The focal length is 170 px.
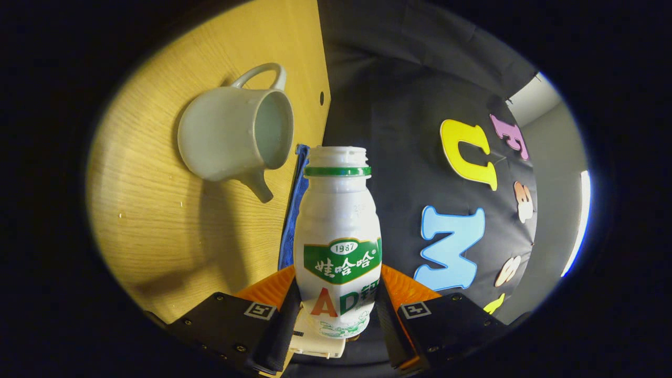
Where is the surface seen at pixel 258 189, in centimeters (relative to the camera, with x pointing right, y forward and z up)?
(-6.1, 11.9, 0.3)

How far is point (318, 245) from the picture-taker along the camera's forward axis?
8.0cm

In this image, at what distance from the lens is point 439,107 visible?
0.532 metres

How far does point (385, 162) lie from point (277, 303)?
1.756ft

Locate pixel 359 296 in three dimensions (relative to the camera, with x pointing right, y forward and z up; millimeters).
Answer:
(14, 87, -75)

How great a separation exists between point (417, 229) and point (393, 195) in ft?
0.494

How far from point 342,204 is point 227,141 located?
0.085m

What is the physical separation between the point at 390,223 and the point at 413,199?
116 millimetres

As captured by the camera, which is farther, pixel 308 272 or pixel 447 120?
pixel 447 120

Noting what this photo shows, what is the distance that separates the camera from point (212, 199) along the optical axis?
0.436ft

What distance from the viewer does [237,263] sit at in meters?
0.168

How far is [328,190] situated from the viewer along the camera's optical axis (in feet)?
0.279

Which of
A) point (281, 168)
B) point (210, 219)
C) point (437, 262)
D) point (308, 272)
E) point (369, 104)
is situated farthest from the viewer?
point (369, 104)

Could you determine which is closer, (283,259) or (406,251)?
(283,259)

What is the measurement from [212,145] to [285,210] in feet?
0.799

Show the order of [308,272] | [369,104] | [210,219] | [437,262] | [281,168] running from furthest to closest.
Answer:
1. [369,104]
2. [437,262]
3. [281,168]
4. [210,219]
5. [308,272]

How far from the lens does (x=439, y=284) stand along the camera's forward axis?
1.416 ft

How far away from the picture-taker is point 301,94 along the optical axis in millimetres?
333

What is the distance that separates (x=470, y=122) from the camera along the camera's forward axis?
53.2 centimetres

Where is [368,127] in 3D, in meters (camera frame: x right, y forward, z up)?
(0.115, 0.570, 0.277)

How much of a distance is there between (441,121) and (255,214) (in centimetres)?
74.5

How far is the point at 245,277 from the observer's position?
0.181m
